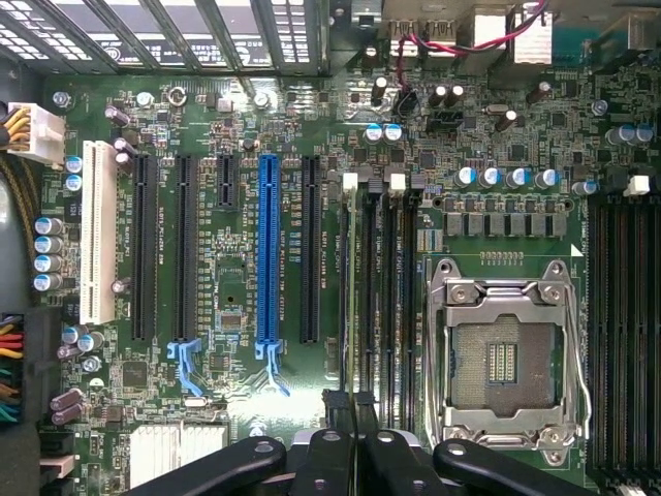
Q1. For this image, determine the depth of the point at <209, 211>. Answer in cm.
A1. Around 20.4 centimeters.

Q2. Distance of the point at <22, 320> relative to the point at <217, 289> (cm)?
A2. approx 8.6 centimeters

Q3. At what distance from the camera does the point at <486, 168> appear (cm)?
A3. Its depth is about 20.5 centimeters.

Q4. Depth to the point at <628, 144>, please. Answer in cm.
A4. It's roughly 20.6 centimeters from the lens.

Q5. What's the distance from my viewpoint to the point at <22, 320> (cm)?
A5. Close to 18.0 centimeters.

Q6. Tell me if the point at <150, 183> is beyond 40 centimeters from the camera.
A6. No.

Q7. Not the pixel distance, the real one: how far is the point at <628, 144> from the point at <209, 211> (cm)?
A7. 21.7 centimeters or so.

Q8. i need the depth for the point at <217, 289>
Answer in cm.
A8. Estimated at 20.3 centimeters.

